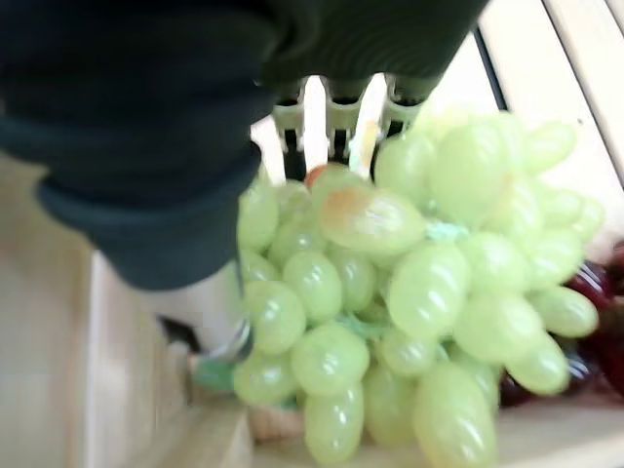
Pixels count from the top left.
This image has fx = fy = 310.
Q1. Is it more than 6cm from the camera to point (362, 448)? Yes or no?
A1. yes

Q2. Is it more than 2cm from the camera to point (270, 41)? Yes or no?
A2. yes

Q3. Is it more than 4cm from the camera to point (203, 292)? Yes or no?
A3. yes

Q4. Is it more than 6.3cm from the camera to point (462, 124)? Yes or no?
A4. yes

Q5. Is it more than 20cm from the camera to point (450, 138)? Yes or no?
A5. no

